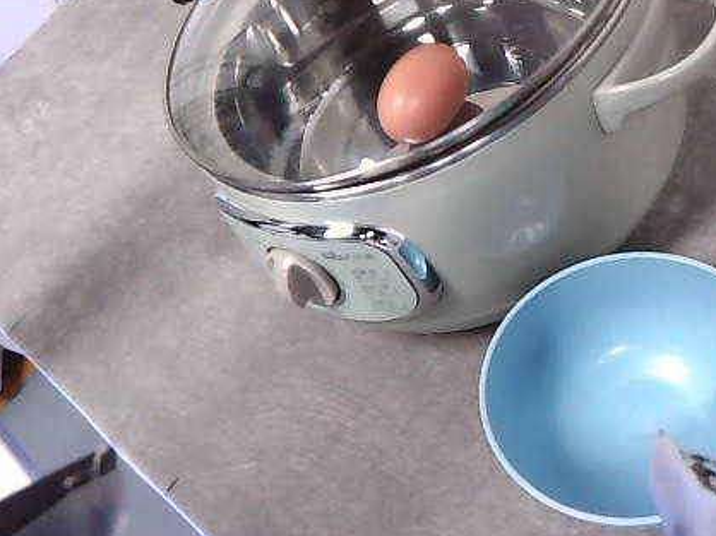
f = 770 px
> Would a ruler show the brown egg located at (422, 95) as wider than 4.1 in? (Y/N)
N
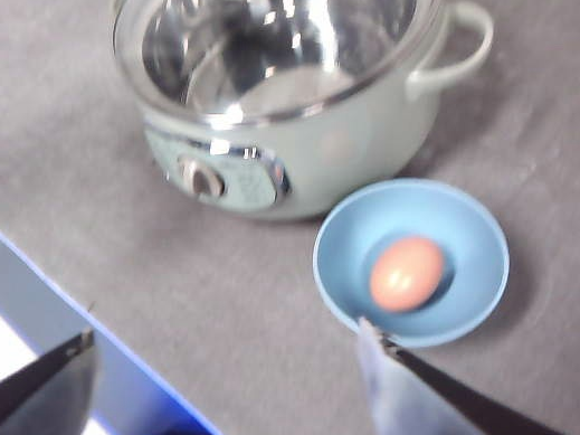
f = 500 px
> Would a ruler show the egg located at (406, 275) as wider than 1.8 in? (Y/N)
Y
